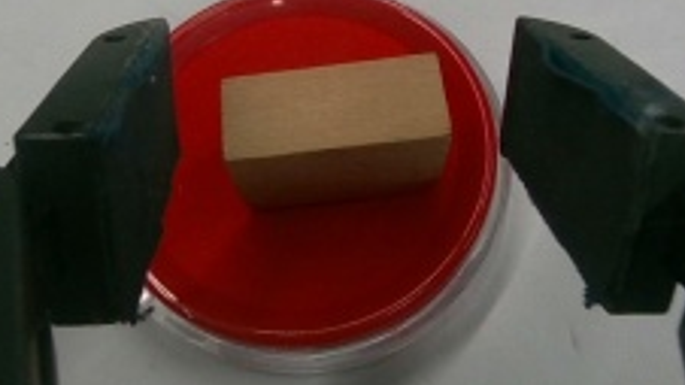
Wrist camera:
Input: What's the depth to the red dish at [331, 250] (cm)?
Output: Roughly 11.7 cm from the viewpoint.
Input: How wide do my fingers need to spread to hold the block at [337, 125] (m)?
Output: It's about 0.036 m across.
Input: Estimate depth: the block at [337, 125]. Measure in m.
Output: That's 0.102 m.
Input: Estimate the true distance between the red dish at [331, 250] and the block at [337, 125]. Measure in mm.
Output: approx 27 mm
